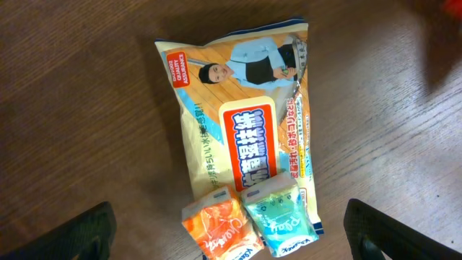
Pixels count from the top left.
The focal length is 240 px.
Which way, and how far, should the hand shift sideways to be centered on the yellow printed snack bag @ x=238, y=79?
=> 0.006 m to the right or so.
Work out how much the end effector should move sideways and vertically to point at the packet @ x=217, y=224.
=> Roughly 0.012 m to the left and 0.098 m down.
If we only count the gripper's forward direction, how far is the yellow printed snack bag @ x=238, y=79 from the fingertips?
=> Approx. 0.126 m.
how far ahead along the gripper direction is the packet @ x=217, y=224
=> The packet @ x=217, y=224 is 0.083 m ahead.
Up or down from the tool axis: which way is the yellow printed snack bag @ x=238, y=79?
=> In gripper coordinates, pointing straight at the yellow printed snack bag @ x=238, y=79 requires the gripper to move up.
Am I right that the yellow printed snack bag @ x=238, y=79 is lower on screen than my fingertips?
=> No.
